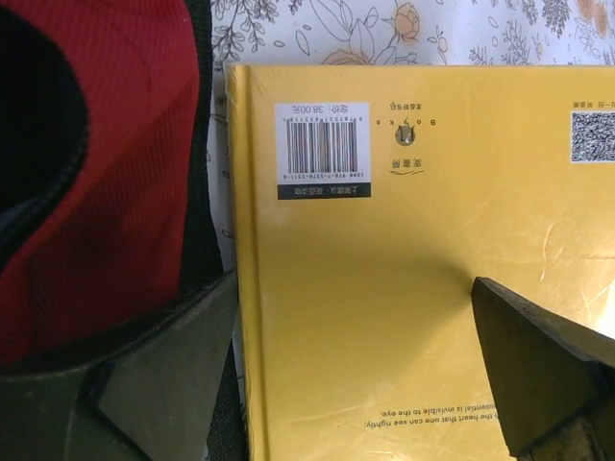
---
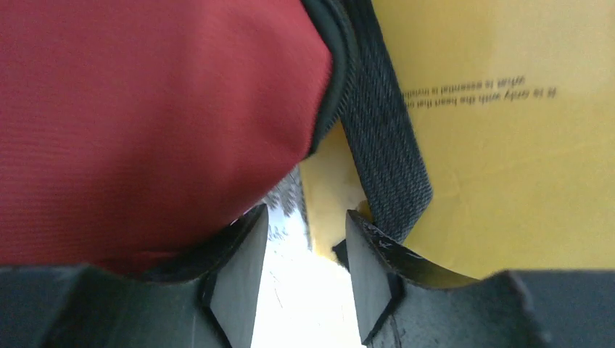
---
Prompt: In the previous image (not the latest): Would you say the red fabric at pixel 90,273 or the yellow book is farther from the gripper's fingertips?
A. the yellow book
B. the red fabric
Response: B.

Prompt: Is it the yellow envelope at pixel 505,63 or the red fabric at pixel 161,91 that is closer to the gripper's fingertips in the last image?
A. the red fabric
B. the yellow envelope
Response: A.

